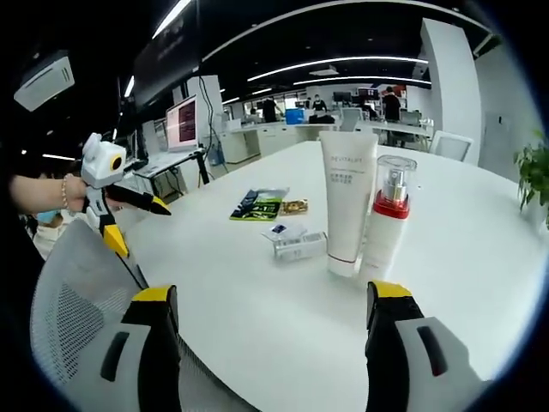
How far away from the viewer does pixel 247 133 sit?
3.77 meters

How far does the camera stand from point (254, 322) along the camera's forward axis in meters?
0.19

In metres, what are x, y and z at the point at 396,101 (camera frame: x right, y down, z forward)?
(2.782, -2.343, 2.829)

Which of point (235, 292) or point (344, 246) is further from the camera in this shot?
point (235, 292)

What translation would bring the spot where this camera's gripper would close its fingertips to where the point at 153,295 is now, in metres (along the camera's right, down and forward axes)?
(-0.079, -0.004, -0.049)

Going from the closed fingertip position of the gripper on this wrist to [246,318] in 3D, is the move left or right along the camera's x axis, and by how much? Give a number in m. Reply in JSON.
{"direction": "left", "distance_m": 0.044}

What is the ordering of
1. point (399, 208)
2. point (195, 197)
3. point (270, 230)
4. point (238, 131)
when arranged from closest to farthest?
point (399, 208), point (270, 230), point (195, 197), point (238, 131)

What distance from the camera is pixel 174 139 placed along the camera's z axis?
78.1cm

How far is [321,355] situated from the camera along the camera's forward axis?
139mm

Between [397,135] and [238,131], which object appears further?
[238,131]

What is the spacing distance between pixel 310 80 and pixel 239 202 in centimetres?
601.9

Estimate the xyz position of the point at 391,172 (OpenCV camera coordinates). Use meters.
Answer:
(0.106, -0.030, 0.135)

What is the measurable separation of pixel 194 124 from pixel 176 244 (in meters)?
0.53

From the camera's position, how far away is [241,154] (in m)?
3.91

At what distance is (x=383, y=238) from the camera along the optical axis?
15.3 centimetres

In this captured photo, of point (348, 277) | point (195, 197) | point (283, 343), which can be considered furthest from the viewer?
point (195, 197)

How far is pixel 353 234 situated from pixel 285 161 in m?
0.64

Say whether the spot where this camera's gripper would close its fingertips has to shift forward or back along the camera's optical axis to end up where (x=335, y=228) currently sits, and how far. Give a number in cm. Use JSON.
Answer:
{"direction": "forward", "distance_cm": 7.6}

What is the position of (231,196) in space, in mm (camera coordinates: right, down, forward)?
(-122, -29, 534)

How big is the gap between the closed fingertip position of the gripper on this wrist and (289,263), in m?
0.15

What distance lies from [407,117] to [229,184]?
3.96 metres

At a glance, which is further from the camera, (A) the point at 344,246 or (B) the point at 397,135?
(B) the point at 397,135

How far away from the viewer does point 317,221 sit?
35.8cm

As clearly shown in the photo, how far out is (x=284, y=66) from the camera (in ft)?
13.31

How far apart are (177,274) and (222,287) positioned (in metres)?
0.10

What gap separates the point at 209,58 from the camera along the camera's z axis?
9.900 ft

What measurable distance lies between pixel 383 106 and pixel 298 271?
4.55m
